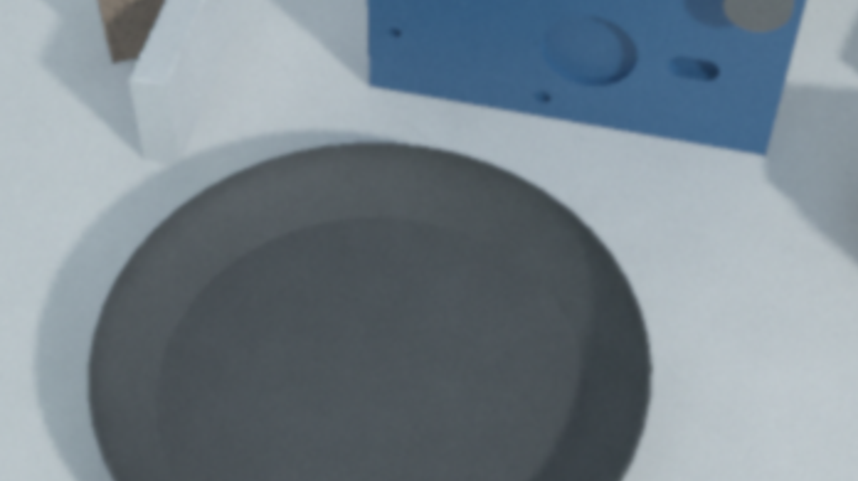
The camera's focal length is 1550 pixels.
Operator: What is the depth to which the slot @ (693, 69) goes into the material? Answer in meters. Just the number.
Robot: 0.007
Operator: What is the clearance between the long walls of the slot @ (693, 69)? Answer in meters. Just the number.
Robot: 0.013
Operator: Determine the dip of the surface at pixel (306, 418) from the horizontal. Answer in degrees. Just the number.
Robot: 0
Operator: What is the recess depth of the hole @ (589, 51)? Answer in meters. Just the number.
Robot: 0.005
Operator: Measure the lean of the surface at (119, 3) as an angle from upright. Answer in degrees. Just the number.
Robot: 0
